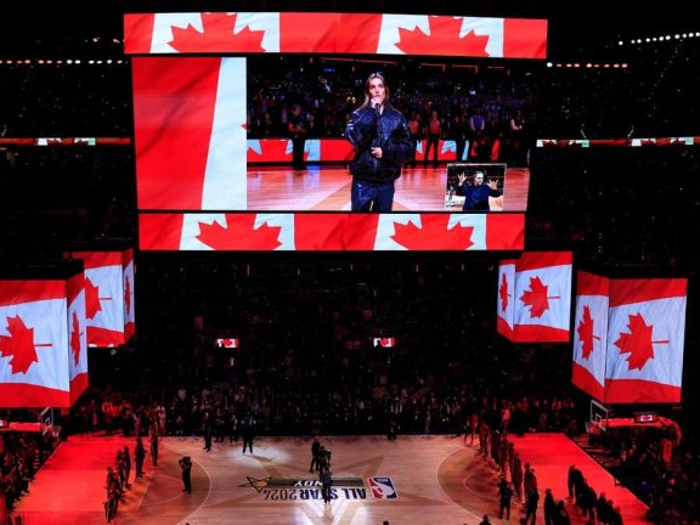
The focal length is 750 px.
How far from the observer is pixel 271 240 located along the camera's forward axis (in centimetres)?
1303

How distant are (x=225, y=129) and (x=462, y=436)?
15.0 metres

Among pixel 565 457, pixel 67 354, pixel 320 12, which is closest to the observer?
pixel 320 12

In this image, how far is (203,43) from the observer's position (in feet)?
39.9

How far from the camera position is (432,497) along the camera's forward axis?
19.1 m

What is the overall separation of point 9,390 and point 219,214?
587 cm

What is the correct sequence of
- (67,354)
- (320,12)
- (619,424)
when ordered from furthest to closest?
(619,424)
(67,354)
(320,12)

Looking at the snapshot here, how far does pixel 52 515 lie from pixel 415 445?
10.6 m

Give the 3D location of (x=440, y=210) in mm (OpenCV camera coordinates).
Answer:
(1569, -898, 13147)

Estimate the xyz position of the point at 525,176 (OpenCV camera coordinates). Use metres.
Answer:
(3.01, -1.47, 13.05)

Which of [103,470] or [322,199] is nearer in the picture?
[322,199]

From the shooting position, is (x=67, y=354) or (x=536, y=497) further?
(x=536, y=497)

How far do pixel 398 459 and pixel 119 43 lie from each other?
13816 mm

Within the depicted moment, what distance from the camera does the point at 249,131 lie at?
494 inches

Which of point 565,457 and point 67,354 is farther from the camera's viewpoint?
point 565,457

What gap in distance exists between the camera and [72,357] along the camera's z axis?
14782mm

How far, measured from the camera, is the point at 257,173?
1270 centimetres

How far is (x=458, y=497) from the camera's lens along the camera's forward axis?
1921cm

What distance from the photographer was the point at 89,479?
19901 mm

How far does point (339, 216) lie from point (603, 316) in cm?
638

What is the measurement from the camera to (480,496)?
765 inches

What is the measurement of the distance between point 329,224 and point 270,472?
1012 cm

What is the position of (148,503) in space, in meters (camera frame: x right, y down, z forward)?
(-4.98, 5.97, 18.51)
